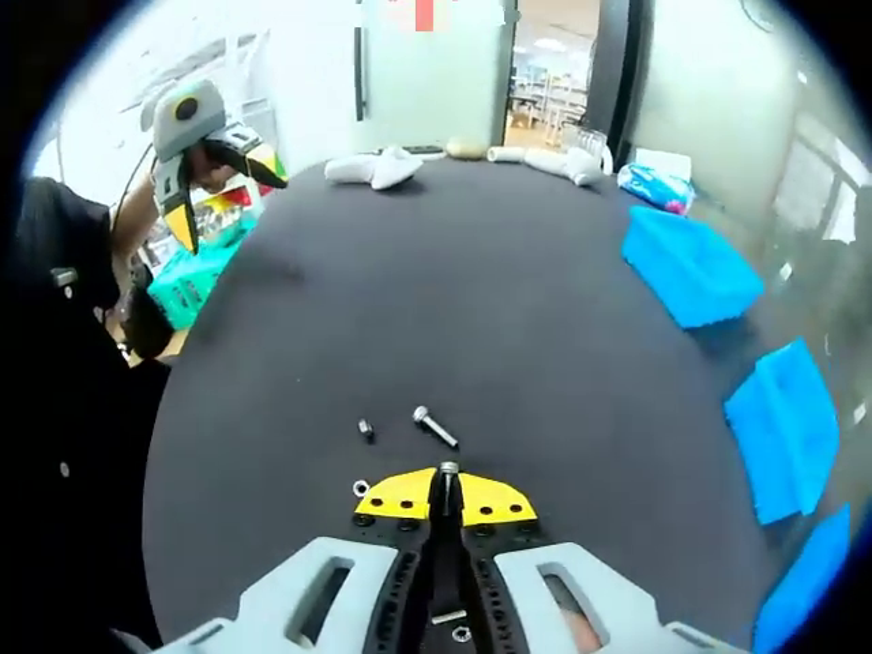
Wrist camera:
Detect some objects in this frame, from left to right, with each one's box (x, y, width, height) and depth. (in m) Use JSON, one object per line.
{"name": "beige round object", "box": [446, 139, 42, 20], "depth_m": 0.400}
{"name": "blue plastic packet", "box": [617, 164, 78, 51], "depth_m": 0.328}

